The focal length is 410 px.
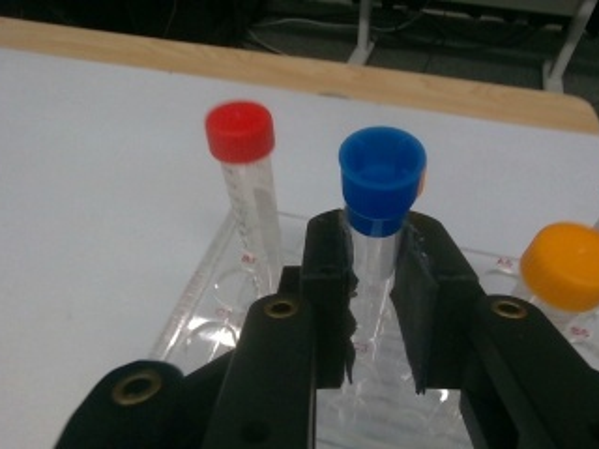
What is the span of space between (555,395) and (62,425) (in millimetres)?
211

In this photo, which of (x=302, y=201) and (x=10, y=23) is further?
(x=10, y=23)

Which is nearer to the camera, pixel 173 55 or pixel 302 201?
pixel 302 201

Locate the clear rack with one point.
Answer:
(216, 309)

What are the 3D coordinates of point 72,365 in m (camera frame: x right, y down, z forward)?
(-0.112, 0.070, 0.209)

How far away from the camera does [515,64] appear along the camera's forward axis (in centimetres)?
156.6

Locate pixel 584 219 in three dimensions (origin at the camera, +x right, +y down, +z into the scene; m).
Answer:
(0.189, -0.003, 0.253)

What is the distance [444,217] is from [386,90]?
0.615 ft

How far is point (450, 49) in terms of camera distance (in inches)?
65.24

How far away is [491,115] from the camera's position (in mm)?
364

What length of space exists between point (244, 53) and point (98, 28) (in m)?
1.218

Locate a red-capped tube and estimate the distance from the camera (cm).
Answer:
(244, 169), 12.9 cm

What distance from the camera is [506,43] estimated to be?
1664mm

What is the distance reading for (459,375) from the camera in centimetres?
7.6

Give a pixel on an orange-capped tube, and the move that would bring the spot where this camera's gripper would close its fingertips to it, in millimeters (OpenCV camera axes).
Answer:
[569,272], offset (45, 3, -23)

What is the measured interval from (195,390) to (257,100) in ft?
1.063

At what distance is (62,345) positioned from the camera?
8.54 inches

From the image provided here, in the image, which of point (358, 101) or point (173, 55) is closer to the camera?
point (358, 101)

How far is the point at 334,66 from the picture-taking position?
0.430 metres

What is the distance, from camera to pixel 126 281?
24.1cm
